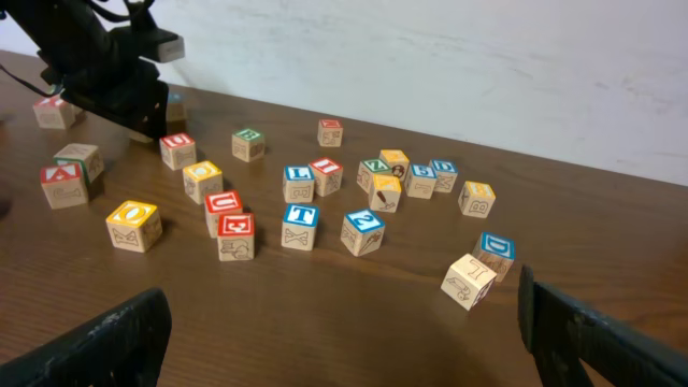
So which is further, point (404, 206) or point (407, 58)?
The farther one is point (407, 58).
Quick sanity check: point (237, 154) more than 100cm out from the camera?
No
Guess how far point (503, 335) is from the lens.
Around 27.9cm.
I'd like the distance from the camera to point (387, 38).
It's 52.8cm away.
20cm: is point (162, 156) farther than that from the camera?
Yes
